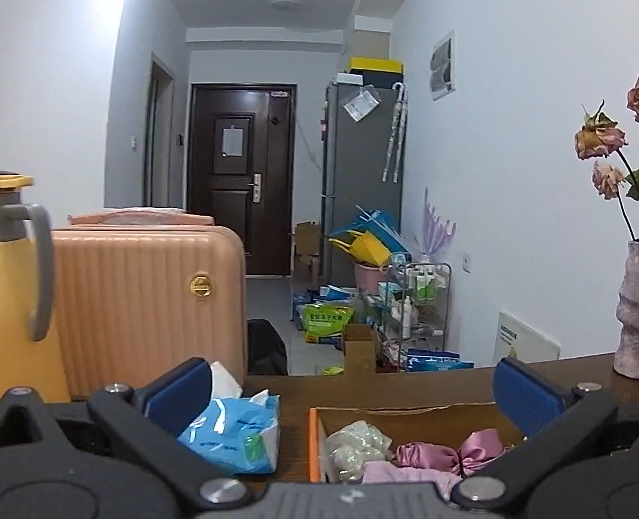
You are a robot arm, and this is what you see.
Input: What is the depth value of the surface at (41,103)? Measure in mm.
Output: 2361 millimetres
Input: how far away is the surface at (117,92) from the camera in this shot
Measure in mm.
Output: 2564 millimetres
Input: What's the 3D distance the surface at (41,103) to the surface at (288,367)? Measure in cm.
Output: 234.0 centimetres
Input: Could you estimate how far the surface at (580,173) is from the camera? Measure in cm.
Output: 112.6 centimetres
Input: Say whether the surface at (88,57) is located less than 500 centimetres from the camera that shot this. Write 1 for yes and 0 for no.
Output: 1
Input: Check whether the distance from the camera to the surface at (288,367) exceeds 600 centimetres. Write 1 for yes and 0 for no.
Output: 0
